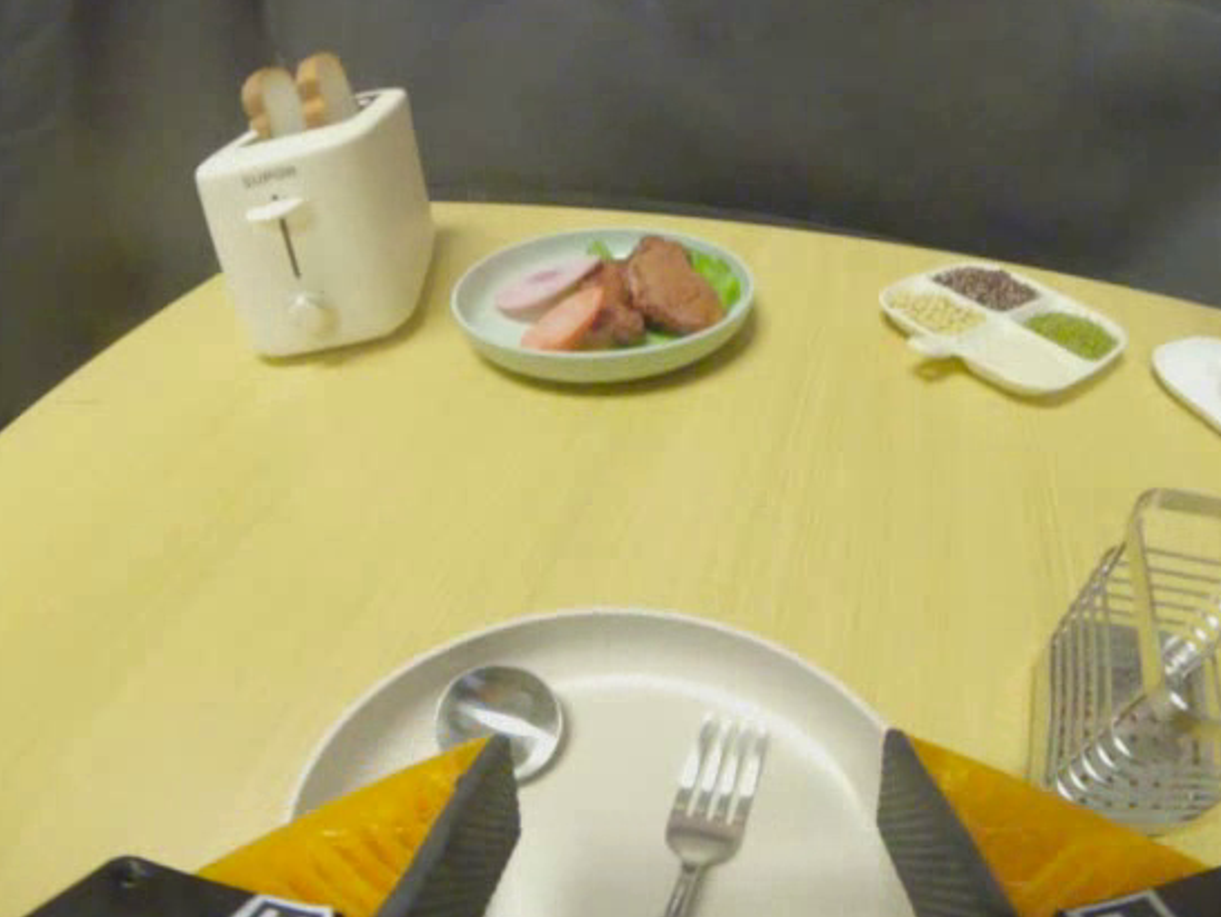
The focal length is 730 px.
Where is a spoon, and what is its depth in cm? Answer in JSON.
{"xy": [495, 705], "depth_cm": 25.5}
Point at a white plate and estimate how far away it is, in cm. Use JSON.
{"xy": [714, 336], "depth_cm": 44.7}
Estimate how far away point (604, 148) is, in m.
0.700
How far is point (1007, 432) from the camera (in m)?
0.412
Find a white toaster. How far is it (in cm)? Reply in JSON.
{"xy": [316, 206], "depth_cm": 39.7}
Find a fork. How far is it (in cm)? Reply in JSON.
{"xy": [734, 743], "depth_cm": 25.8}
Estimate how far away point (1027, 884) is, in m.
0.082
